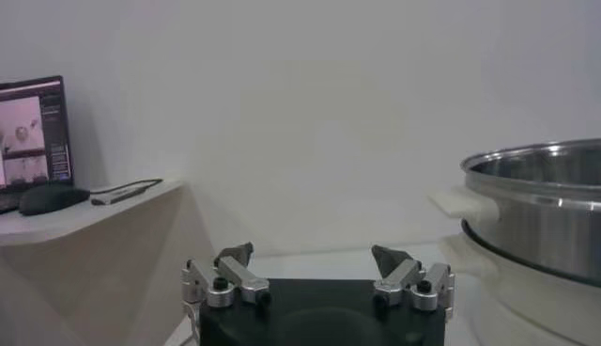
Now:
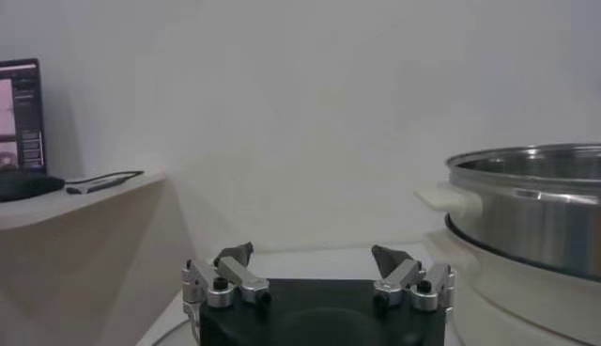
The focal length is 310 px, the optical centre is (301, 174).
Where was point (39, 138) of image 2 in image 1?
[66, 151]
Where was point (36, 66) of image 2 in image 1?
[60, 82]
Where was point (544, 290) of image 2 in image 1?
[567, 300]
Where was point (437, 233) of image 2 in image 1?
[453, 238]
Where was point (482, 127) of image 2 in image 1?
[502, 122]
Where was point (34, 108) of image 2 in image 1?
[60, 123]
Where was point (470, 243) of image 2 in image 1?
[488, 250]
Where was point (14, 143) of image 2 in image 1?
[44, 156]
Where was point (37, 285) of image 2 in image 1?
[70, 289]
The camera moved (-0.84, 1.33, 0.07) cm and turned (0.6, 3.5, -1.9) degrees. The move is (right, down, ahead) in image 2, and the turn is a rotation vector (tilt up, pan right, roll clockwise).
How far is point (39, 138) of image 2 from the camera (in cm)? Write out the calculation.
Same point in image 1: (66, 151)
Lens distortion: small
Corrected for the turn = (66, 151) rotated by (-0.6, -3.5, 1.9) degrees = (36, 145)
Parallax in y = 145 - 138 = 7 px, too small to triangulate
Depth ≈ 62.4 cm
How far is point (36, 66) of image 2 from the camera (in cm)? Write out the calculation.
Same point in image 1: (60, 82)
Lens distortion: small
Corrected for the turn = (60, 82) rotated by (-0.6, -3.5, 1.9) degrees = (32, 72)
Parallax in y = 72 - 66 = 6 px, too small to triangulate
Depth ≈ 61.7 cm
